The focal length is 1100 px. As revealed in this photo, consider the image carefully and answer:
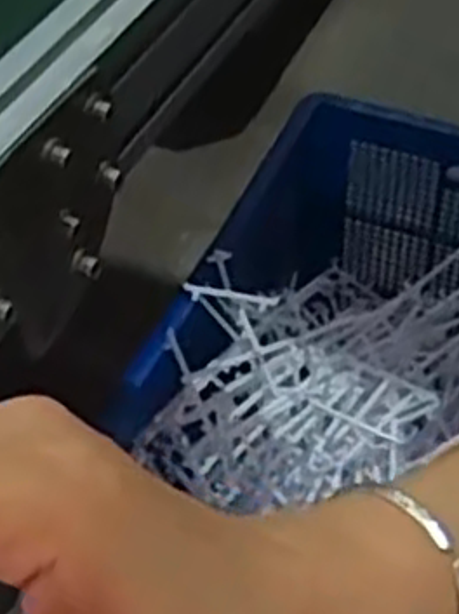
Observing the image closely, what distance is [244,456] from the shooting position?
1.199 m

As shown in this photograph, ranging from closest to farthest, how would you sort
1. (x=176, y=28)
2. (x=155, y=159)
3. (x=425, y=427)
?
(x=176, y=28)
(x=425, y=427)
(x=155, y=159)

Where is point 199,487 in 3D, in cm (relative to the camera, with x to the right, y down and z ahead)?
(-3.3, 19.8, 121.1)

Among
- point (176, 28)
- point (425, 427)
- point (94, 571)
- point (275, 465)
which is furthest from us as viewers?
point (425, 427)

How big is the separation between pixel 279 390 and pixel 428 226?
59.9cm

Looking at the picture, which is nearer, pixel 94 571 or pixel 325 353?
pixel 94 571

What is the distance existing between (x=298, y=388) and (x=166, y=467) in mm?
179

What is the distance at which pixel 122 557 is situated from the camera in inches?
7.62

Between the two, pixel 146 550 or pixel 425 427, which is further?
pixel 425 427

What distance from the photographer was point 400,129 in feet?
5.340

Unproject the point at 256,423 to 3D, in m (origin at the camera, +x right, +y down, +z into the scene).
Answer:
(0.030, 0.129, 1.224)

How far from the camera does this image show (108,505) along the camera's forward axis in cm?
19.5

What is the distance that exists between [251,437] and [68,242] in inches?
28.12

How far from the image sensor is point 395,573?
0.263m

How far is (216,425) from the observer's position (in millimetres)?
1173

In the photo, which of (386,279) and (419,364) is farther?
(386,279)

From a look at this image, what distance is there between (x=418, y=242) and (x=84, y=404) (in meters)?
0.594

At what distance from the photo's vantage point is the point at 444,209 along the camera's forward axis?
171.0 centimetres

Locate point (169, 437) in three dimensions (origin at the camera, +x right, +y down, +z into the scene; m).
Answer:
(-0.063, 0.138, 1.167)

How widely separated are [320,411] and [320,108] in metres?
0.571

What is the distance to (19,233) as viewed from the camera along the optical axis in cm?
50.3

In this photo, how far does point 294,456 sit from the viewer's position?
1194 millimetres

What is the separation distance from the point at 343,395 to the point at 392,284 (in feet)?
1.990
